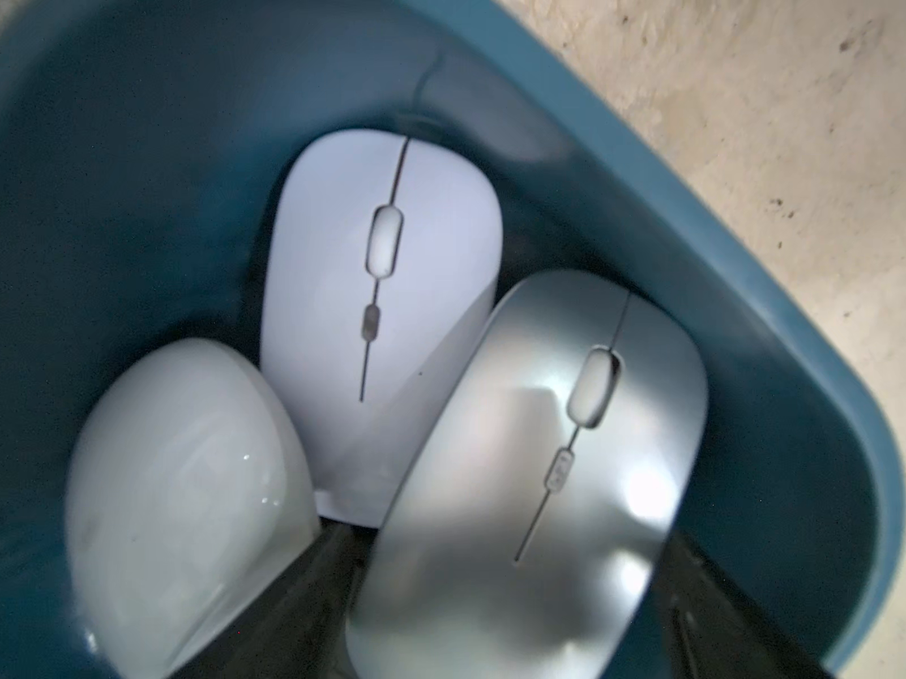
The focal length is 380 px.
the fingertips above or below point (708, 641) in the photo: Above
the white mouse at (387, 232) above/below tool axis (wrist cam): Up 6.6 cm
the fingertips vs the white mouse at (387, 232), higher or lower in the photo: Lower
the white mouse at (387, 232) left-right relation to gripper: Left
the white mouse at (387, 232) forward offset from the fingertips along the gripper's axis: 3.1 cm
